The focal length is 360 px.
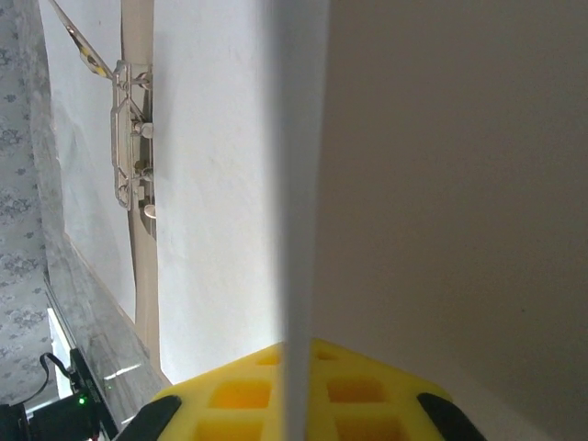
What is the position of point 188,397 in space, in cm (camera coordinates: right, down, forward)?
(-1.9, 3.1, 6.4)

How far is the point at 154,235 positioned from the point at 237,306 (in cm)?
9.0

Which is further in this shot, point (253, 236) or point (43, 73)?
point (43, 73)

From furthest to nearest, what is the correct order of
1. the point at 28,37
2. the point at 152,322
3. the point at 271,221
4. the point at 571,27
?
the point at 28,37
the point at 152,322
the point at 271,221
the point at 571,27

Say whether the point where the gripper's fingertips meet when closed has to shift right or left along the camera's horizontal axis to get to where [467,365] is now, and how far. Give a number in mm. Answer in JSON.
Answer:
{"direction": "right", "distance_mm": 42}

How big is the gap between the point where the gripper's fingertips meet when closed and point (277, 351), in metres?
0.013

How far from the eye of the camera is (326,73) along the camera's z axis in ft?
0.350

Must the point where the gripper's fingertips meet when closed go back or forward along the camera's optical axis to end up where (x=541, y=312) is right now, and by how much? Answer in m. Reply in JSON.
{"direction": "back", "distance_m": 0.018}

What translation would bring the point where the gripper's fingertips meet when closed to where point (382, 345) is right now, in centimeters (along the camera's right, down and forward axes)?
(2.5, 0.2, 1.4)

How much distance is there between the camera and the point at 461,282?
0.087 metres

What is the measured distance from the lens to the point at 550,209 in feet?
0.234

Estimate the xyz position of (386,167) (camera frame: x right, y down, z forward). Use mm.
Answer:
(25, -14, 97)

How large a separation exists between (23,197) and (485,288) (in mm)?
722

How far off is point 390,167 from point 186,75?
0.114 m

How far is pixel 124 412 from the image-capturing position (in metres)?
0.376

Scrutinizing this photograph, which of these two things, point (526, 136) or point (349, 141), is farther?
point (349, 141)

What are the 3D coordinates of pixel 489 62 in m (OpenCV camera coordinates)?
(0.041, -0.034, 0.075)

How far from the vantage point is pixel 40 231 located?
63.6cm

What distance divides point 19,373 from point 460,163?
0.906 meters

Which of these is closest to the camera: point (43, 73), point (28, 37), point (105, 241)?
point (105, 241)

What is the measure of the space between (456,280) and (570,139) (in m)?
0.039

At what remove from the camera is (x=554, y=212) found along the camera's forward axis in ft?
0.232

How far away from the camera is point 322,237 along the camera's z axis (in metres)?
0.119

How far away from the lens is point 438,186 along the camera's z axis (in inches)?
3.43

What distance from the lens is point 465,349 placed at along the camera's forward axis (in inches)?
3.49

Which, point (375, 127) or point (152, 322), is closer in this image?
point (375, 127)

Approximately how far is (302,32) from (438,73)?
48 mm
